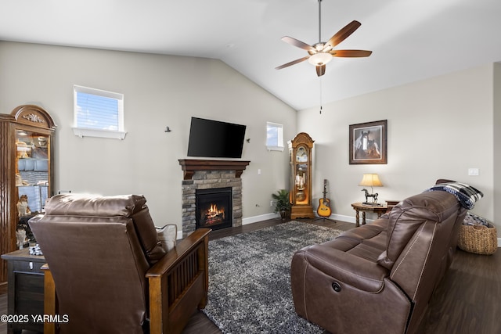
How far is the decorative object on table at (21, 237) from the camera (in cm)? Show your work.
Endpoints: (20, 228), (22, 249)
Physical span ≈ 21.0 cm
Apparent span = √((22 − 20)² + (249 − 228)²) = 21 px
Focal length ≈ 240 px
Depth = focal length × physical span / apparent span = 240 × 21.0 / 21 = 240.0 cm
